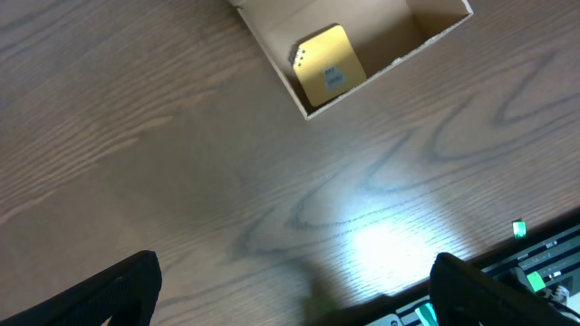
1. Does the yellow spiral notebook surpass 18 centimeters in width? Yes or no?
No.
